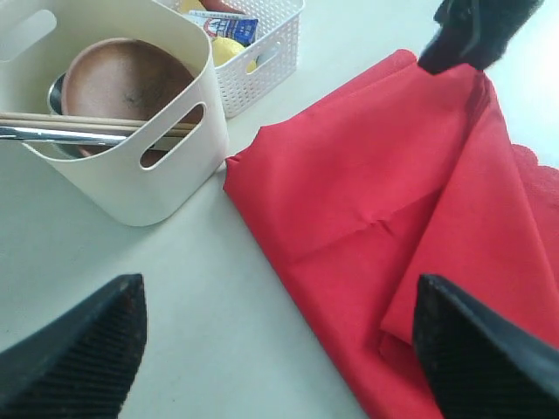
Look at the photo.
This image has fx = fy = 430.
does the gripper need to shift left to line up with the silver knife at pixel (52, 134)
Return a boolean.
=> true
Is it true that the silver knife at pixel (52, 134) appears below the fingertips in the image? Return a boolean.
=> false
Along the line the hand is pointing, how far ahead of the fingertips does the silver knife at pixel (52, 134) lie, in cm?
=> about 23.7cm
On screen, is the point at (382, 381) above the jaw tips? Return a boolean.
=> false
